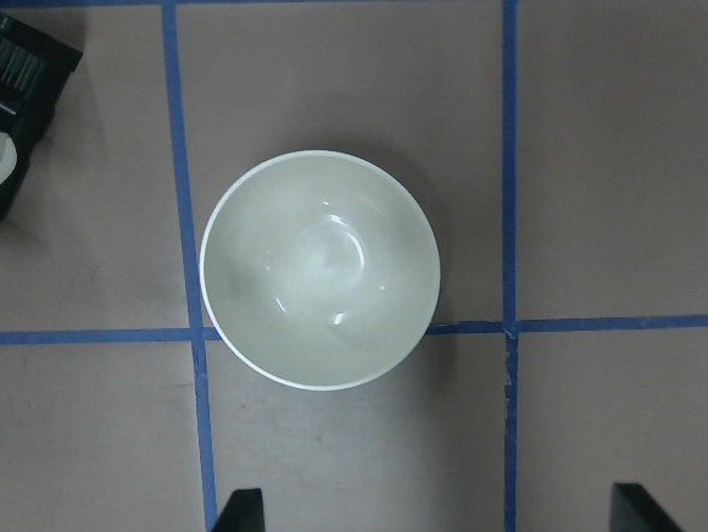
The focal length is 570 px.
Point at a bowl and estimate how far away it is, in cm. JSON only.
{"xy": [319, 262], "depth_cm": 42.5}
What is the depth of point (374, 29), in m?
0.40
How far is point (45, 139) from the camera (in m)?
0.40
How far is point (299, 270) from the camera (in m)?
0.43
